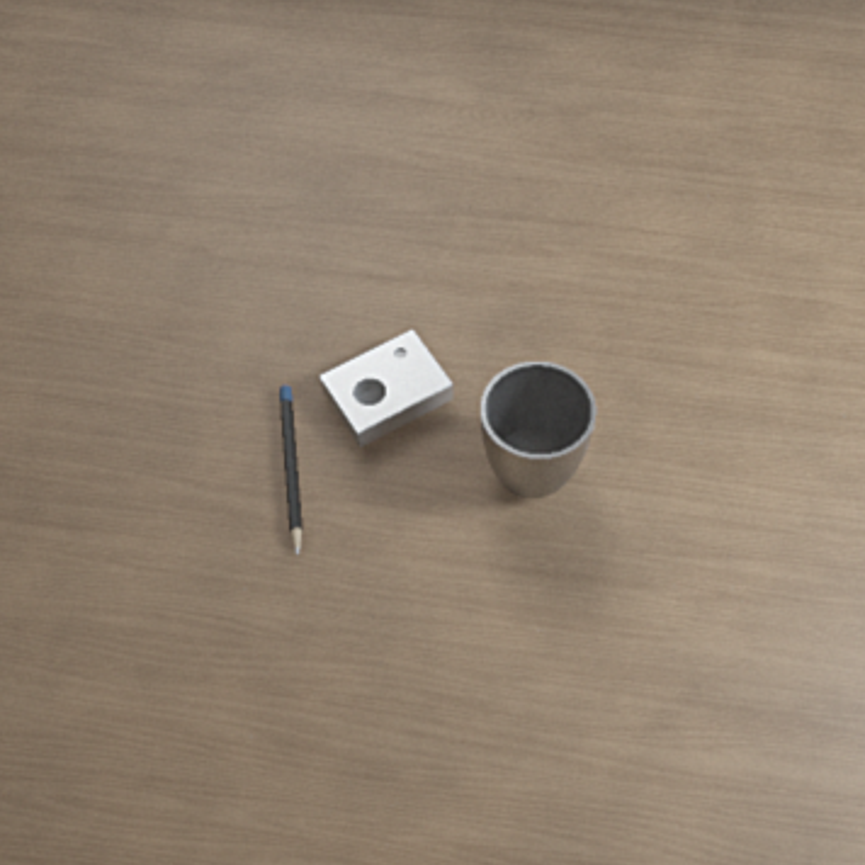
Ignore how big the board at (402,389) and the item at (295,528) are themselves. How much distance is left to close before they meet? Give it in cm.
2
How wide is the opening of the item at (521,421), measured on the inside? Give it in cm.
6
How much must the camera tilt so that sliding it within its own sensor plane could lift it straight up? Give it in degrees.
58
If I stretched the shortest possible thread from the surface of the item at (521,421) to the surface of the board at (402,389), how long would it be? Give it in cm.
4
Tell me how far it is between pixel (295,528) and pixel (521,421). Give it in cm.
14
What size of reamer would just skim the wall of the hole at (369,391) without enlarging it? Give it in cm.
2
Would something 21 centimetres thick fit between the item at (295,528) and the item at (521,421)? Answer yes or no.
no
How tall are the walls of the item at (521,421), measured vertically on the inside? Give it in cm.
5
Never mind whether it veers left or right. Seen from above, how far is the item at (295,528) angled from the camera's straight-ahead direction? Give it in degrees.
4
